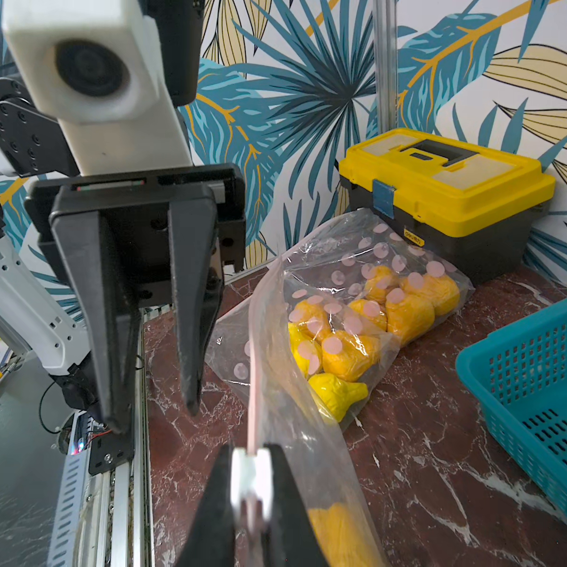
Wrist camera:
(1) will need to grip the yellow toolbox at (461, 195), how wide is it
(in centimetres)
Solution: Around 18.8 cm.
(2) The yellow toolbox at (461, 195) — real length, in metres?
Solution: Around 0.346 m.
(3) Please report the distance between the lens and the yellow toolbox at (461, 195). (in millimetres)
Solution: Around 461 mm.
